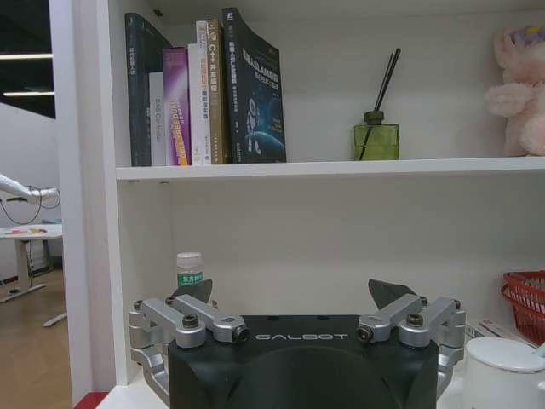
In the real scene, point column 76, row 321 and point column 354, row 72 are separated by 0.841 m, point to point.
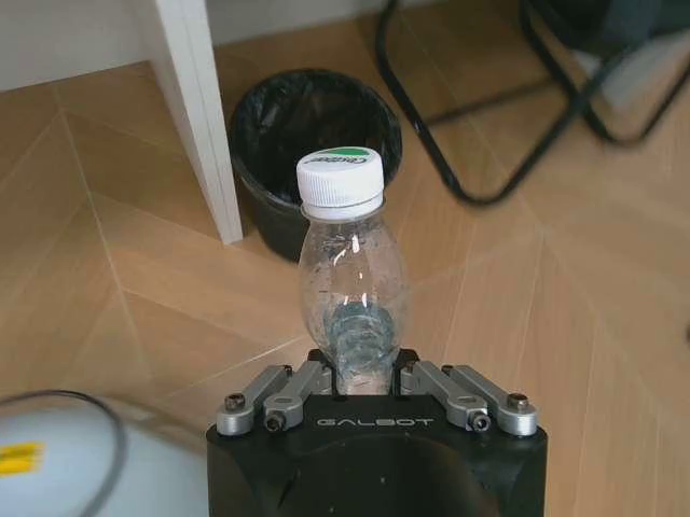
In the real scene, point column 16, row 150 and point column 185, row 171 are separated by 0.307 m, point to point.
